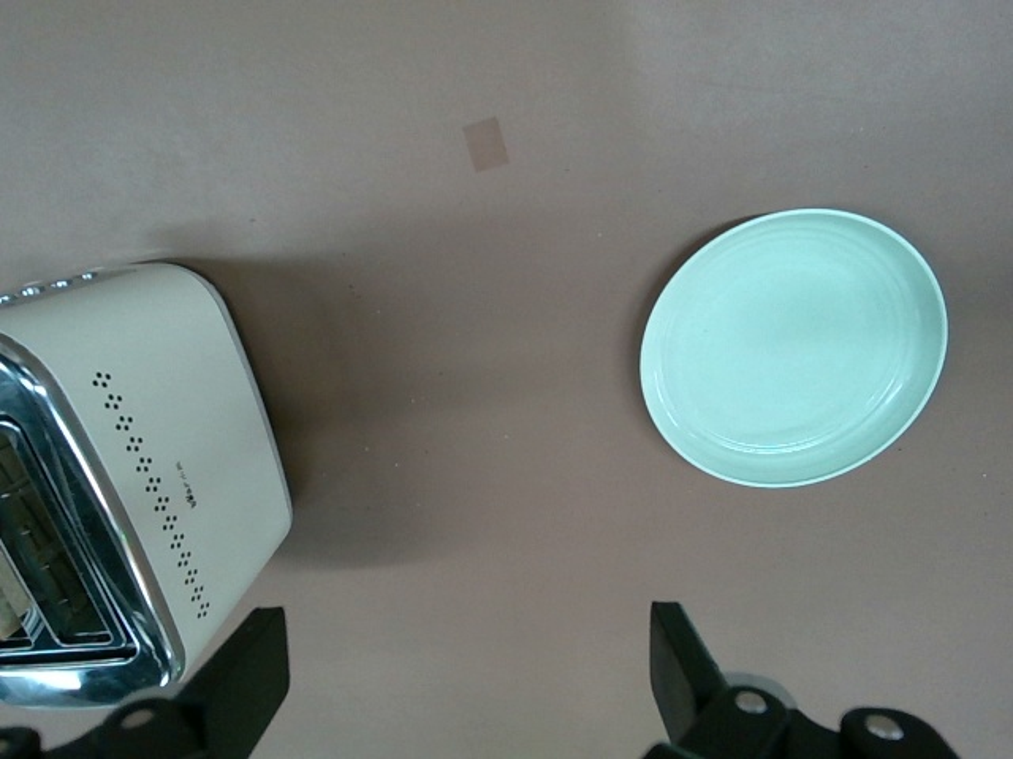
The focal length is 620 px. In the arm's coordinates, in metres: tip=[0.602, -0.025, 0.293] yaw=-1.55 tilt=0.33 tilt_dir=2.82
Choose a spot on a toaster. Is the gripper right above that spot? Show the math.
Toaster: at (143, 473)
Going straight down, the gripper lands at: (543, 311)
Error right in the image ≈ -0.216 m
Error up in the image ≈ -0.055 m
Image right, in the arm's axes = (cos(yaw), sin(yaw)) = (cos(-1.55), sin(-1.55)) = (0.021, -1.000)
Image up, in the arm's axes = (-sin(yaw), cos(yaw)) = (1.000, 0.021)
Move = error right · image right + error up · image up = -0.216 · (0.021, -1.000) + (-0.055) · (1.000, 0.021) = (-0.060, 0.215) m
New position = tip + move = (0.602, -0.025) + (-0.060, 0.215) = (0.542, 0.190) m
Distance to move = √((-0.060)² + 0.215²) = 0.223 m
Lined up (within 0.02 m)? 0.223 ≥ 0.02, so no
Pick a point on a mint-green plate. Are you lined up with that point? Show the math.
Mint-green plate: at (792, 348)
Going straight down, the gripper lands at: (543, 311)
Error right in the image ≈ 0.175 m
Error up in the image ≈ -0.023 m
Image right, in the arm's axes = (cos(yaw), sin(yaw)) = (cos(-1.55), sin(-1.55)) = (0.021, -1.000)
Image up, in the arm's axes = (-sin(yaw), cos(yaw)) = (1.000, 0.021)
Move = error right · image right + error up · image up = 0.175 · (0.021, -1.000) + (-0.023) · (1.000, 0.021) = (-0.019, -0.175) m
New position = tip + move = (0.602, -0.025) + (-0.019, -0.175) = (0.583, -0.200) m
Distance to move = √((-0.019)² + (-0.175)²) = 0.176 m
Lined up (within 0.02 m)? 0.176 ≥ 0.02, so no
